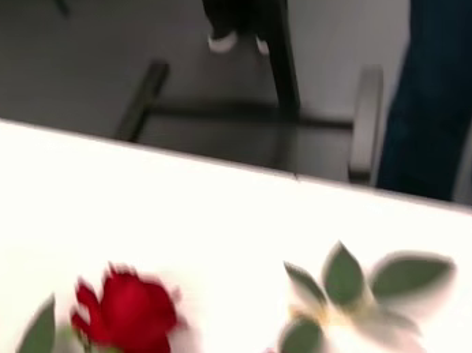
Q1. answer left or right: which way must the big leaf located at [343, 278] move to be horizontally centred in the image?
A1. Left

Q2. Is the width of the big leaf over 0.02 m? (Y/N)
A2. Y

